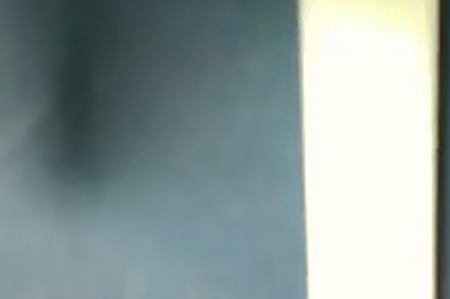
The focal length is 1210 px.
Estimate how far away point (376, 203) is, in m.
0.149
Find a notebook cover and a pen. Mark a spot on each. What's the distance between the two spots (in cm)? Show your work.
Notebook cover: pixel (9, 69), depth ≈ 14.9 cm
Pen: pixel (368, 171), depth ≈ 14.7 cm
Gap in the image plane ≈ 4.6 cm
Depth gap = 14.9 − 14.7 = 0.2 cm
Distance = √(gap in the image plane² + depth gap²) = √(4.6² + 0.2²) = 4.6 cm
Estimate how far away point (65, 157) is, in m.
0.154
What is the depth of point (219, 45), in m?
0.148
